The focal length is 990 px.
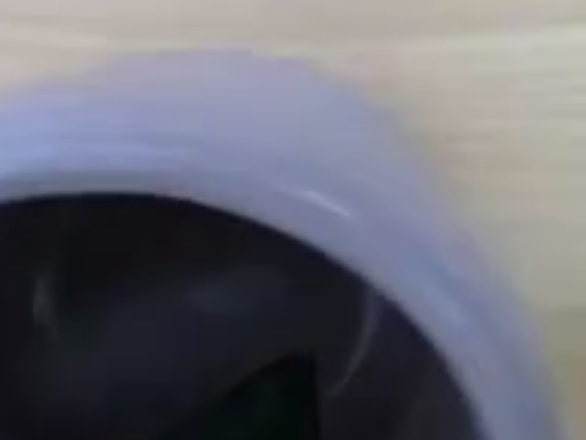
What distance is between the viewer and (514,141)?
0.617 feet

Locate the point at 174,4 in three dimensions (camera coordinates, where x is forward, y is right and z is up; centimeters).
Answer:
(18.5, -2.1, 3.9)

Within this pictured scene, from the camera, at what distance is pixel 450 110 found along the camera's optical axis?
0.19 m

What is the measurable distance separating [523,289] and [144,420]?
3.01 inches

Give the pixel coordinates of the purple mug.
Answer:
(83, 338)

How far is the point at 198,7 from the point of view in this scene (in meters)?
0.18

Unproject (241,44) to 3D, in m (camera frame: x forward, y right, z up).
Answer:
(0.185, -0.009, 0.032)

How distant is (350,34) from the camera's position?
0.18m

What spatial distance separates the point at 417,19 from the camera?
0.18m

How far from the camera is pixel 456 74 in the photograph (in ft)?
0.61

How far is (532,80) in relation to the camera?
0.609ft

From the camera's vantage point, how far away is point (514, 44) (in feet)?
0.60
